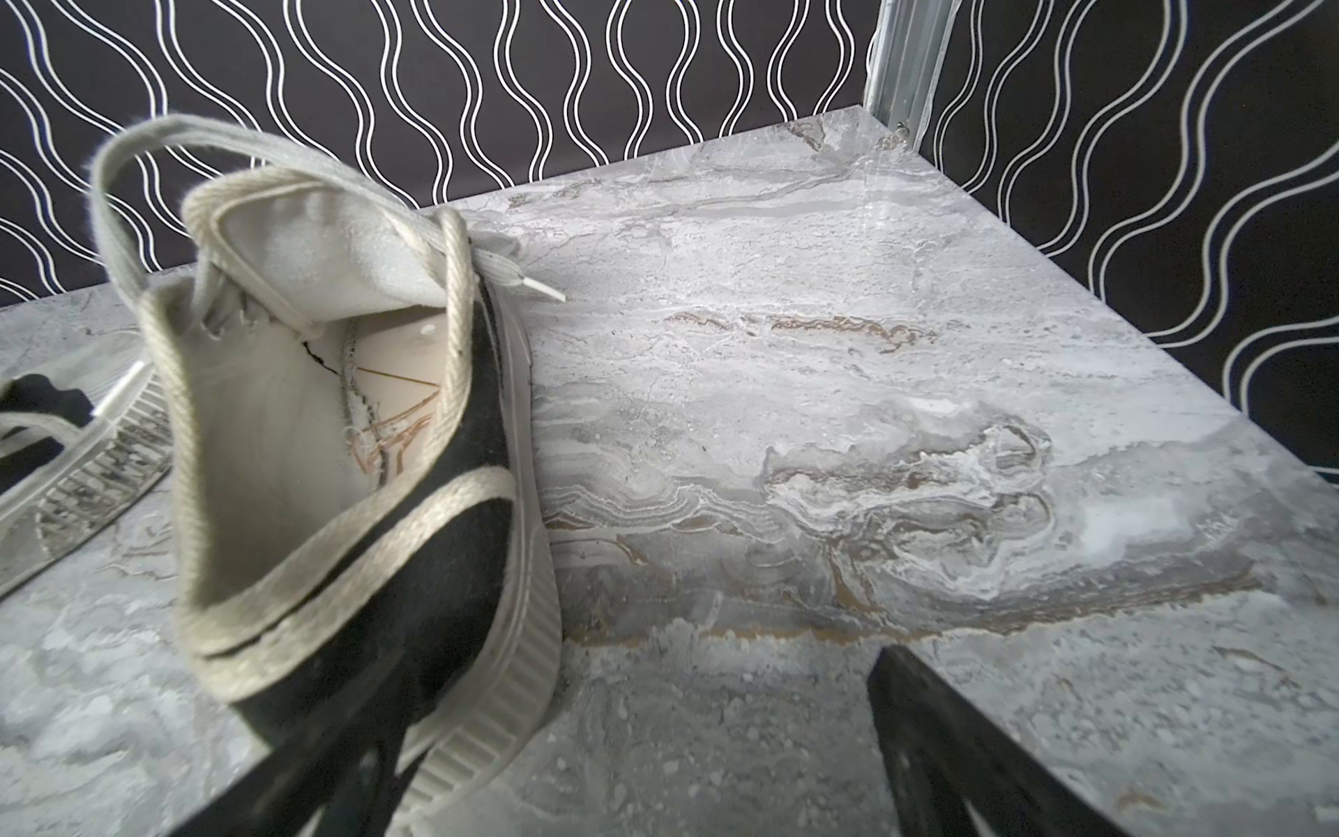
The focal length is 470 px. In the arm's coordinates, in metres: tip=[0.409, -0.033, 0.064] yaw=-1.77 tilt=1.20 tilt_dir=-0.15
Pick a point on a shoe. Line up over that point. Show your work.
Shoe: pixel (365, 530)
Going straight down, the gripper lands at: (673, 730)
Offset right in the picture ≈ -0.062 m
Offset up in the picture ≈ 0.023 m
Picture right, in the arm's axes = (cos(yaw), sin(yaw)) = (cos(-1.77), sin(-1.77)) = (-0.198, -0.980)
Picture up, in the arm's axes = (-sin(yaw), cos(yaw)) = (0.980, -0.198)
Move = offset right × picture right + offset up × picture up = -0.062 × (-0.198, -0.980) + 0.023 × (0.980, -0.198) = (0.035, 0.056) m
Target = tip + move = (0.409, -0.033) + (0.035, 0.056) = (0.444, 0.023) m
Distance to move = √(0.035² + 0.056²) = 0.066 m
Lined up already (within 0.02 m)? 0.066 ≥ 0.02, so no
